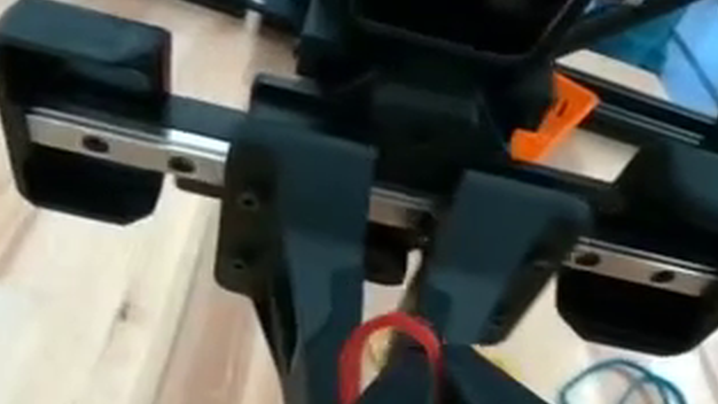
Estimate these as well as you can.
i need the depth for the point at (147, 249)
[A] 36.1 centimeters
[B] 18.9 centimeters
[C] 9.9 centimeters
A
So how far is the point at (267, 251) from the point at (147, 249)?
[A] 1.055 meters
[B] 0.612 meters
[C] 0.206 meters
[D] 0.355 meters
C
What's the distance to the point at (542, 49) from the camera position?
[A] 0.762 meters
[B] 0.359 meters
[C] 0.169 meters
C
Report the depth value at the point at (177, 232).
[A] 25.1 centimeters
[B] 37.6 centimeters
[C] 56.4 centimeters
B
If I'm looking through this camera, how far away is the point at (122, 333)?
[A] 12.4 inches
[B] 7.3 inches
A
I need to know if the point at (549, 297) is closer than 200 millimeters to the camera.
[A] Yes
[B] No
B
